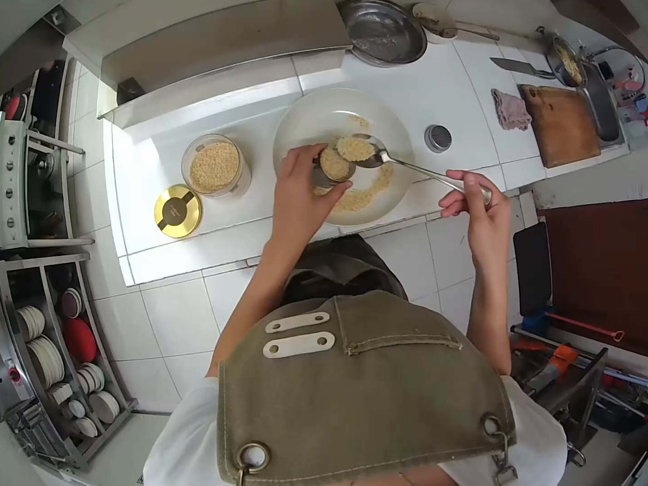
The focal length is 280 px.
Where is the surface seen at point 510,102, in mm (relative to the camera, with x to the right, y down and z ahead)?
(441, -317, 480)

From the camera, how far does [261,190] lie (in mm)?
448

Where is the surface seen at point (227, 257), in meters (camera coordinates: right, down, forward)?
(-0.164, 0.025, 0.454)

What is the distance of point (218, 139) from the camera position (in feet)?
1.239

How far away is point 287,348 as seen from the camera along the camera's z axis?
232 mm

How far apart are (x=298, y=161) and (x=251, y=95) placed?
0.214 m

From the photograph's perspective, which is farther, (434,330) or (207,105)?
(207,105)

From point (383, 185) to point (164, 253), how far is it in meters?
0.408

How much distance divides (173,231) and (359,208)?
0.322m

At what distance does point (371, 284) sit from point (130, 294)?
1.394m

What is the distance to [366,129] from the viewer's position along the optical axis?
460 mm

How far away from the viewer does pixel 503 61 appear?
506 millimetres

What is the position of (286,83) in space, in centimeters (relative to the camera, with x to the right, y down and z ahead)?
(-6.6, -28.8, 44.2)

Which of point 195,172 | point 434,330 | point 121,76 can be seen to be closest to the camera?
point 434,330

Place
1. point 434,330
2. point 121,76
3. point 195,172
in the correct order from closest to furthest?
1. point 434,330
2. point 195,172
3. point 121,76

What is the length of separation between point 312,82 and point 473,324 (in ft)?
1.592

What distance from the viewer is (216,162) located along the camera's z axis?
0.378 meters

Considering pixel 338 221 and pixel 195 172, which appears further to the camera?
pixel 338 221

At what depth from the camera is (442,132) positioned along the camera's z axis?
0.457 meters

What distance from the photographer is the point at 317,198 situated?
1.151 feet

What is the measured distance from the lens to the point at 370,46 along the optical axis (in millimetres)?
462

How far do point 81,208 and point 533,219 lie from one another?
114.07 inches

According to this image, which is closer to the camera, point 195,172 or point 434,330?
point 434,330
